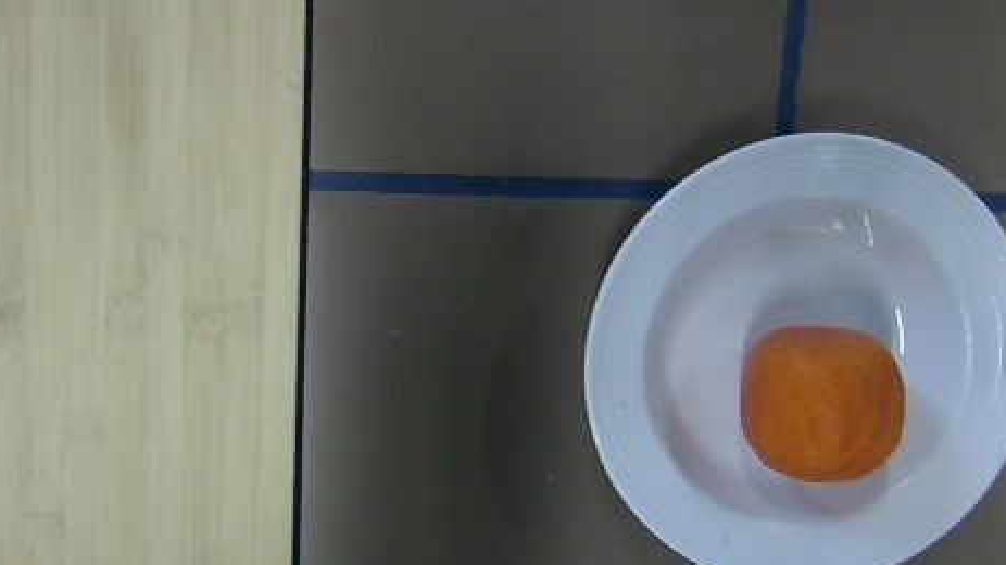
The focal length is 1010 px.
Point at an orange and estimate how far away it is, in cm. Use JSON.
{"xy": [822, 387], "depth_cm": 45.7}
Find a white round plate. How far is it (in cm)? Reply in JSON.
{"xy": [809, 229], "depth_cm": 49.5}
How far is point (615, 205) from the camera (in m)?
0.509
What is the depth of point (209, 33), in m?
0.482
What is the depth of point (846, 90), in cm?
50.3
